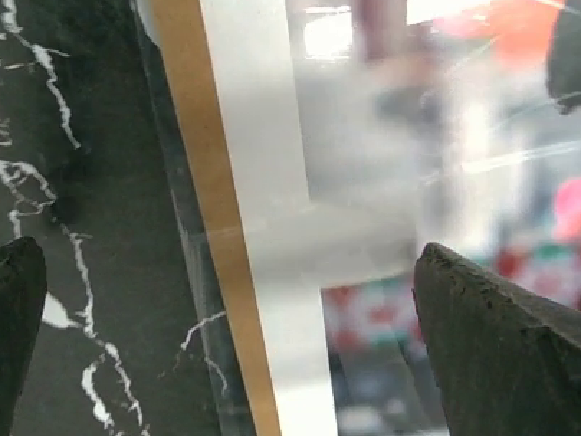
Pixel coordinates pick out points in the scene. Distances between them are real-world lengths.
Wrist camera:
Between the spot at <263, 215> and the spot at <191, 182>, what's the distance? 2 cm
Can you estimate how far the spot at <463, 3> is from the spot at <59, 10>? 8 cm
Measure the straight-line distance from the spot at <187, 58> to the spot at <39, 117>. 4 cm
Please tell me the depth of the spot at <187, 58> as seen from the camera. 13 cm
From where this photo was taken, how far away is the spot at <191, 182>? 15 cm
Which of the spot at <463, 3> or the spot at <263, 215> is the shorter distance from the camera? the spot at <463, 3>
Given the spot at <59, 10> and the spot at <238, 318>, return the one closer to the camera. the spot at <59, 10>
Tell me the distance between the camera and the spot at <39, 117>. 13 cm
